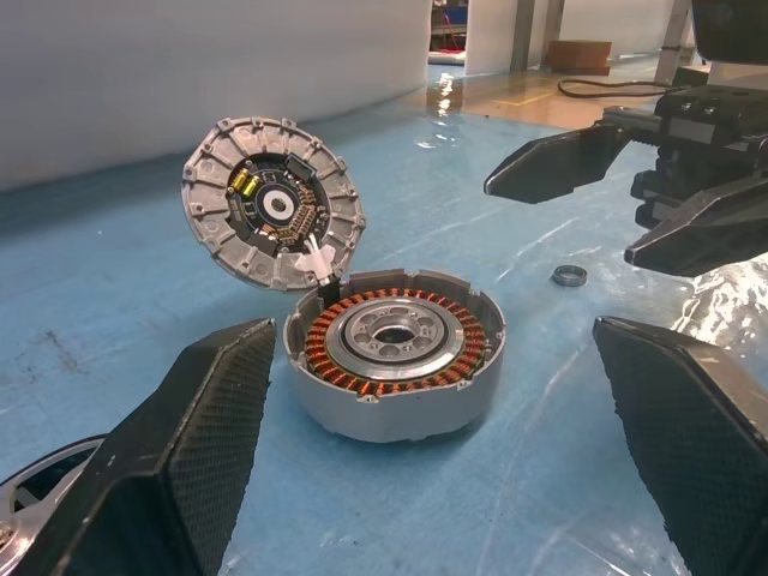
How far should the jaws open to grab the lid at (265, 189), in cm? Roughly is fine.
9 cm.
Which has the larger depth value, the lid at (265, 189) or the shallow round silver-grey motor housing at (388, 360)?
The lid.
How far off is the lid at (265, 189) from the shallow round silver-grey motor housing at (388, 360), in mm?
105 mm.
